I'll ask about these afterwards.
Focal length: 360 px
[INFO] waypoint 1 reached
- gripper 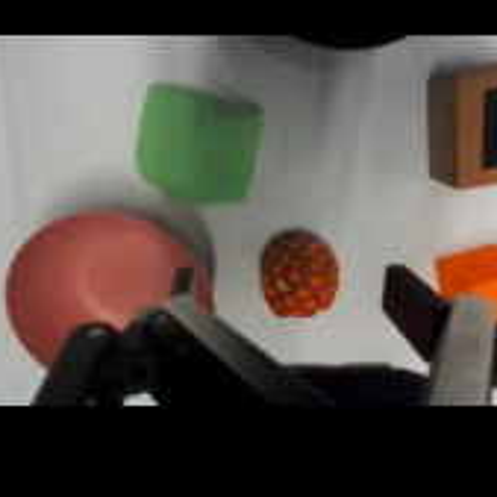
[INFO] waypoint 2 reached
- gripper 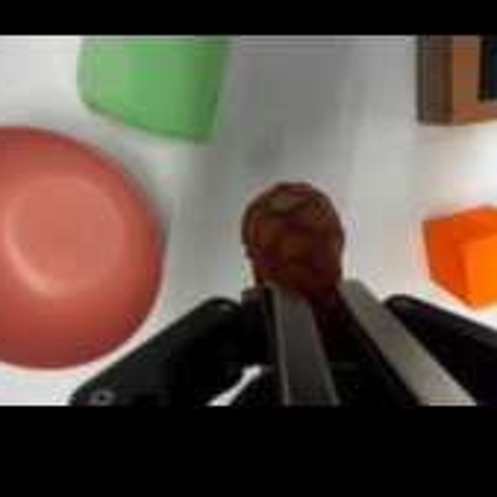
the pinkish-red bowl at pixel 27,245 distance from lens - 286 millimetres
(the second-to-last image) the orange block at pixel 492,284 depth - 318 millimetres
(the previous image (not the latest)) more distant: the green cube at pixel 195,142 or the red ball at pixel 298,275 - The red ball
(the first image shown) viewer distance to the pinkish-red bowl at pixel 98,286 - 350 millimetres
